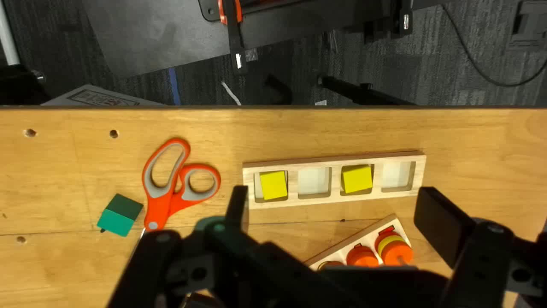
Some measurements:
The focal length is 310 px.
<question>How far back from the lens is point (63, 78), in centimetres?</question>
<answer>It's 111.0 cm away.</answer>
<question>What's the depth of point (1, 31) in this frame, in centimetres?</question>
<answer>About 101.3 cm.</answer>
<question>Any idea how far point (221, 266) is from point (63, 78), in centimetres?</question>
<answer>That's roughly 127.4 cm.</answer>
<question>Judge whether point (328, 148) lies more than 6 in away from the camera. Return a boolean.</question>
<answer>true</answer>
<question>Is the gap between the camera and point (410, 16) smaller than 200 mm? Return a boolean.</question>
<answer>false</answer>
